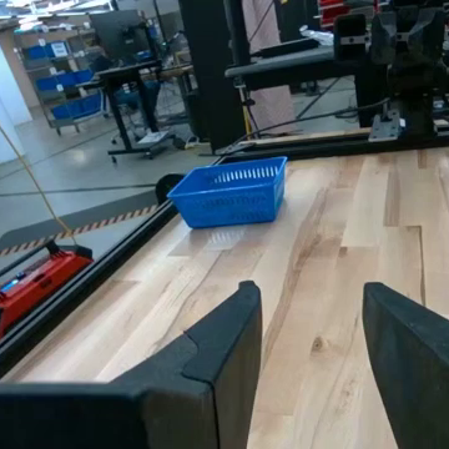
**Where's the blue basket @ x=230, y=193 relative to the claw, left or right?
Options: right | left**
left

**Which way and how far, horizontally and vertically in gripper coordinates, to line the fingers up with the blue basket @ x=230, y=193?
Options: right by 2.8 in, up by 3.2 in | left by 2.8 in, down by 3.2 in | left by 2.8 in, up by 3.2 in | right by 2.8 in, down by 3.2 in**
left by 2.8 in, down by 3.2 in

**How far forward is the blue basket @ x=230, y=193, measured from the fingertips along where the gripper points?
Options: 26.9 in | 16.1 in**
16.1 in

